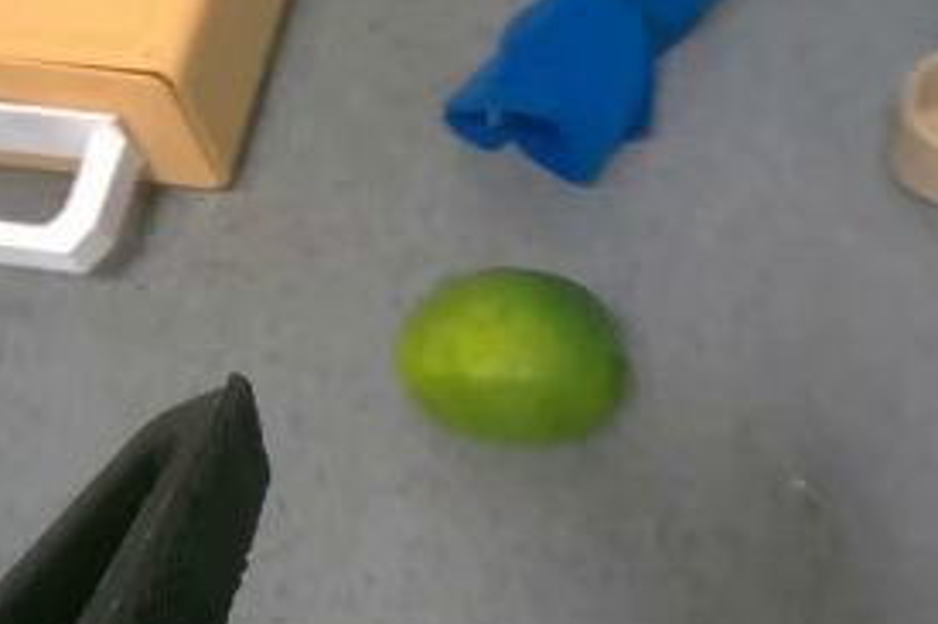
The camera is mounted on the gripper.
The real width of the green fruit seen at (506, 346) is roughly 8.2 centimeters.
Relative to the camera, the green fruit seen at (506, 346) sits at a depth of 38.6 centimeters.
